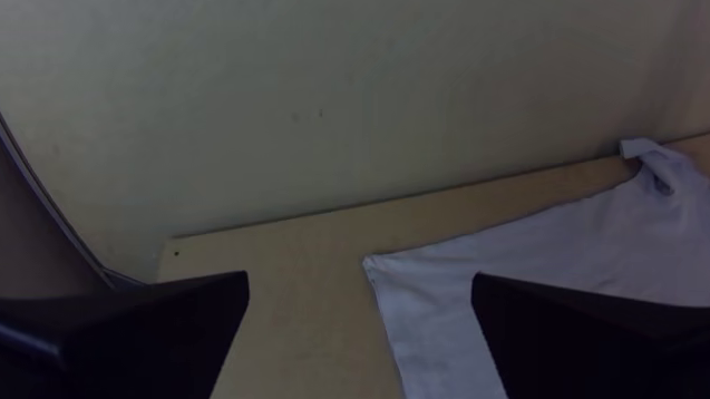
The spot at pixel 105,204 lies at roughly 460 mm from the camera.
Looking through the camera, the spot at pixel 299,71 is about 394 mm away.
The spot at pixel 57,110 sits 353 mm from the camera.
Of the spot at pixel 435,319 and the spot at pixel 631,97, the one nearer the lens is the spot at pixel 435,319.
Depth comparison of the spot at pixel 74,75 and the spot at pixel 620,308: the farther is the spot at pixel 74,75.
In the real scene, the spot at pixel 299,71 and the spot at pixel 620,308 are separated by 387 mm, point to point.
